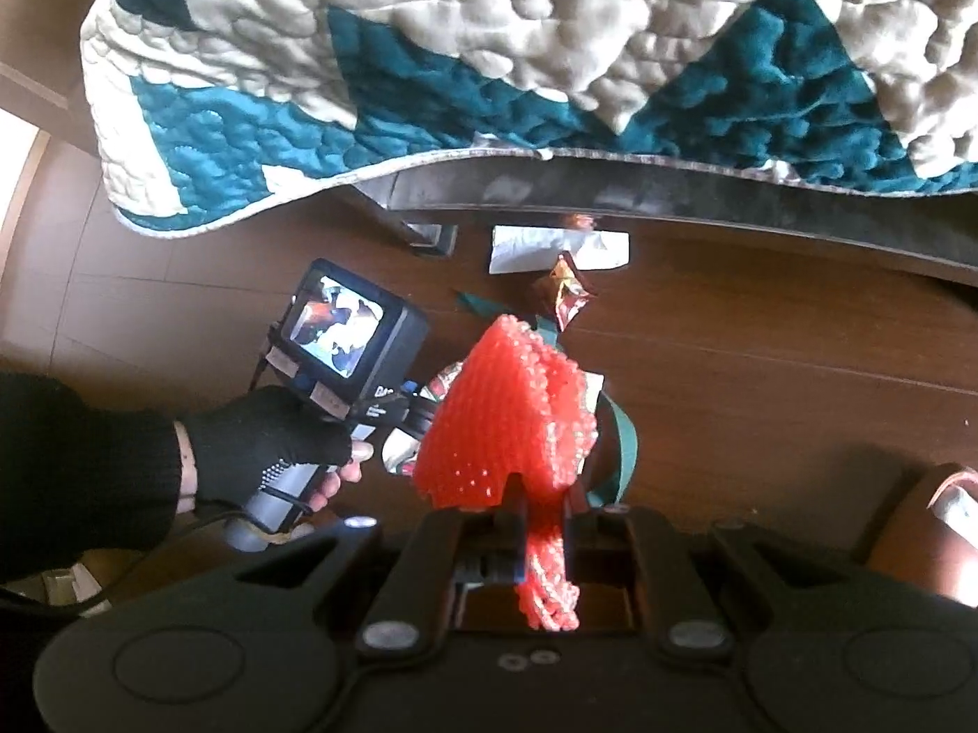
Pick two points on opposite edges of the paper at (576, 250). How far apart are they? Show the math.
Physical size: about 12.5 cm
Edges: (492, 250), (628, 250)
Apparent size = 628 - 492 = 136 px
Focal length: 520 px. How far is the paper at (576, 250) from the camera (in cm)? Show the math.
Depth = focal length * physical size / apparent size = 520 * 12.5 / 136 = 47.8 cm
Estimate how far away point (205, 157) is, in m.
0.234
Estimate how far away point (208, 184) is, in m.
0.254
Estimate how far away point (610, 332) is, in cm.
43.4
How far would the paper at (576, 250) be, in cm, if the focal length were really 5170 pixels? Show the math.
Depth = focal length * physical size / apparent size = 5170 * 12.5 / 136 = 475.2 cm
